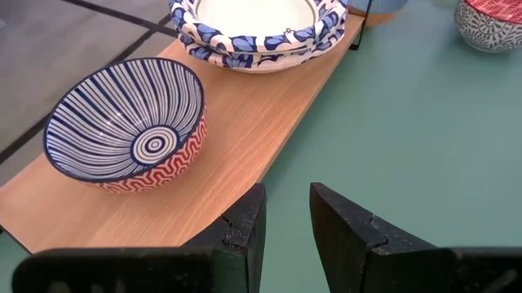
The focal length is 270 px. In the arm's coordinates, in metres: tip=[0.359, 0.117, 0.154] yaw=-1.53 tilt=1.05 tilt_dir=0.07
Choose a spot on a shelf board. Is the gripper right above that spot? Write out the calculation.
Shelf board: at (59, 214)
Spot straight below the gripper: (284, 285)
Error right in the image ~ -0.191 m
Error up in the image ~ 0.046 m
Image right, in the arm's axes = (cos(yaw), sin(yaw)) = (cos(-1.53), sin(-1.53)) = (0.041, -0.999)
Image up, in the arm's axes = (-sin(yaw), cos(yaw)) = (0.999, 0.041)
Move = error right * image right + error up * image up = -0.191 * (0.041, -0.999) + 0.046 * (0.999, 0.041) = (0.038, 0.193) m
Target = tip + move = (0.359, 0.117) + (0.038, 0.193) = (0.397, 0.310) m
Distance to move = sqrt(0.038**2 + 0.193**2) = 0.197 m
Lined up (within 0.02 m)? 0.197 >= 0.02, so no
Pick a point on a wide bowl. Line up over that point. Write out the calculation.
Wide bowl: at (213, 32)
Spot straight below the gripper: (284, 285)
Error right in the image ~ -0.054 m
Error up in the image ~ 0.168 m
Image right, in the arm's axes = (cos(yaw), sin(yaw)) = (cos(-1.53), sin(-1.53)) = (0.041, -0.999)
Image up, in the arm's axes = (-sin(yaw), cos(yaw)) = (0.999, 0.041)
Move = error right * image right + error up * image up = -0.054 * (0.041, -0.999) + 0.168 * (0.999, 0.041) = (0.166, 0.061) m
Target = tip + move = (0.359, 0.117) + (0.166, 0.061) = (0.525, 0.178) m
Distance to move = sqrt(0.166**2 + 0.061**2) = 0.177 m
Lined up before moving (within 0.02 m)? 0.177 >= 0.02, so no
